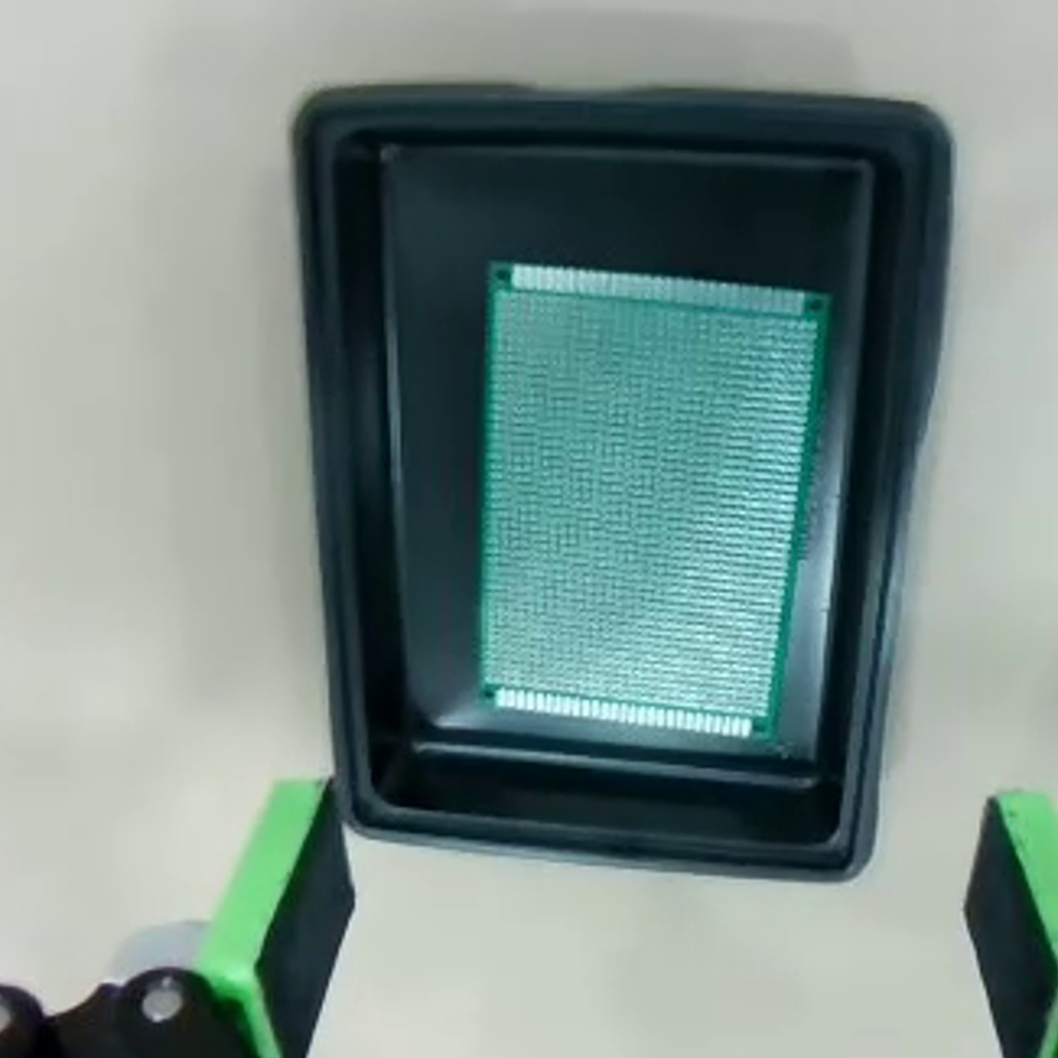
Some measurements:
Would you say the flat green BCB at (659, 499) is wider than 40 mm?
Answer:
Yes.
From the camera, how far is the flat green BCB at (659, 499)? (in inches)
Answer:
11.3
